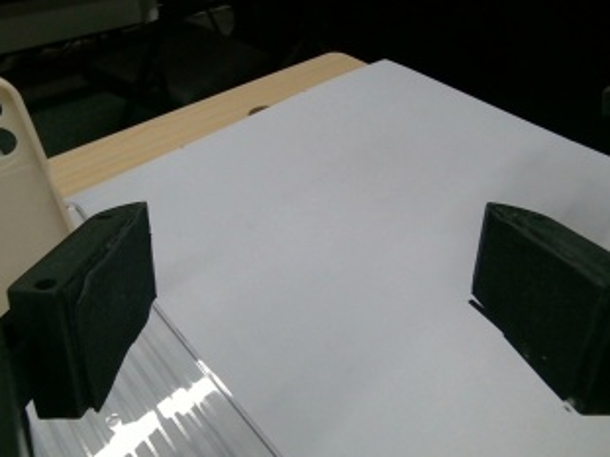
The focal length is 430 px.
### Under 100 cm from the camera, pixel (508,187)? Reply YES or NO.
YES

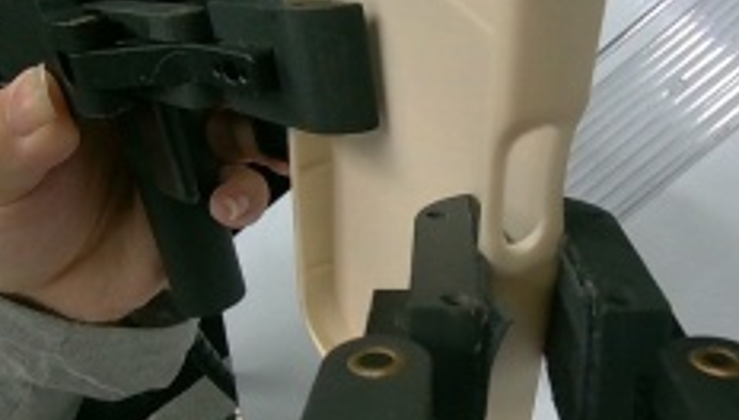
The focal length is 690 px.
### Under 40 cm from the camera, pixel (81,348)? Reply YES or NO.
YES

